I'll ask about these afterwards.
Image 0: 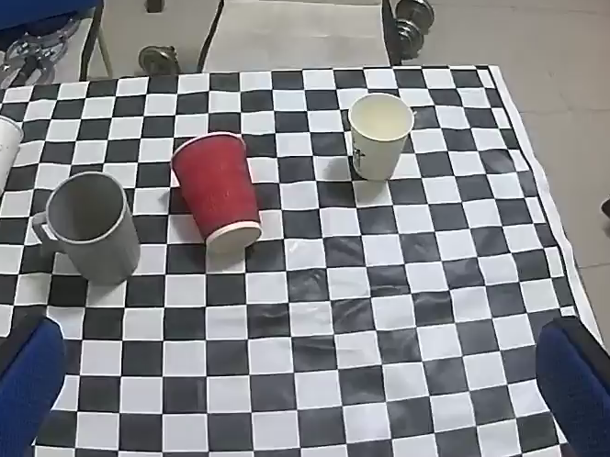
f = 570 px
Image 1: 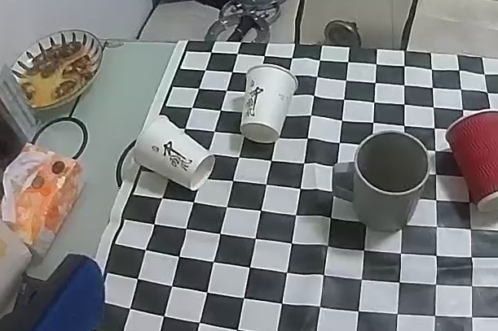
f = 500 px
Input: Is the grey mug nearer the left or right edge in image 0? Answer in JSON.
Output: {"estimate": "left"}
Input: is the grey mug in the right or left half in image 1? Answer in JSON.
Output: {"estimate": "right"}
